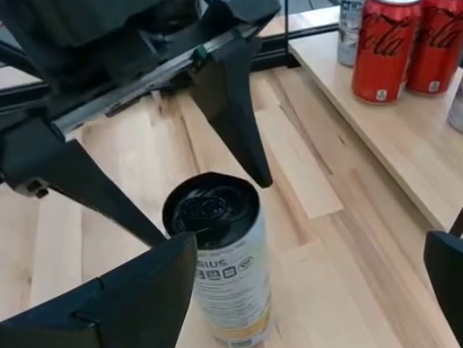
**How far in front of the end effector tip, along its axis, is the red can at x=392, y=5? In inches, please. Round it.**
Roughly 12 inches.

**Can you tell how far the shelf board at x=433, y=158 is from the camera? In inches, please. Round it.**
Roughly 15 inches.

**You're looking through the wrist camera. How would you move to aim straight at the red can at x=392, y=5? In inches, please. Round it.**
Right: 4 inches / up: 4 inches.

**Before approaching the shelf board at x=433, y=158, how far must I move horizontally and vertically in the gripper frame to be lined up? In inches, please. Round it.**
Right: 6 inches / down: 2 inches.

